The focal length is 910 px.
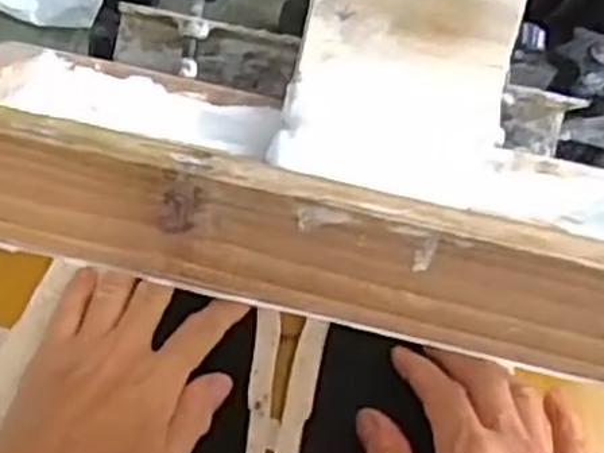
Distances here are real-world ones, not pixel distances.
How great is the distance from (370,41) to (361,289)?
23.5 centimetres

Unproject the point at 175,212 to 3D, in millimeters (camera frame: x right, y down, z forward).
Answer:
(-32, -4, 226)

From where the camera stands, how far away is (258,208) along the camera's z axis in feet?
0.74

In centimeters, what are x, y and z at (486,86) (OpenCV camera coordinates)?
(8.6, -6.7, 45.5)

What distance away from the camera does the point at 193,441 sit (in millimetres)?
413

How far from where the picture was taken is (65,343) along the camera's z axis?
0.41 m

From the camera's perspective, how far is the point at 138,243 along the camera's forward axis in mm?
228

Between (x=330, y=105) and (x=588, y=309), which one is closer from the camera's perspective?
(x=588, y=309)

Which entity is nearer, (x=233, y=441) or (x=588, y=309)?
(x=588, y=309)

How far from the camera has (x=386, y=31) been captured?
0.44 m

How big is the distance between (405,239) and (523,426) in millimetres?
223

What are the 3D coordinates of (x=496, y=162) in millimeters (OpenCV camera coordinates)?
(94, -32, 469)

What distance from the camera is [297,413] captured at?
44.5 centimetres

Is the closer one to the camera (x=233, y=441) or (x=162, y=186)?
(x=162, y=186)

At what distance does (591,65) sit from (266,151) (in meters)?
0.18

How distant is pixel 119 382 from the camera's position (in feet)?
1.32

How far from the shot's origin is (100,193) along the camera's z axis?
0.737 ft

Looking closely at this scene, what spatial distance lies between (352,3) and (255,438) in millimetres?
212

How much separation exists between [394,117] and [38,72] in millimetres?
176

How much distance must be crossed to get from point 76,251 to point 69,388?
0.18m

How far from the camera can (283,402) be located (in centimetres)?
44.7
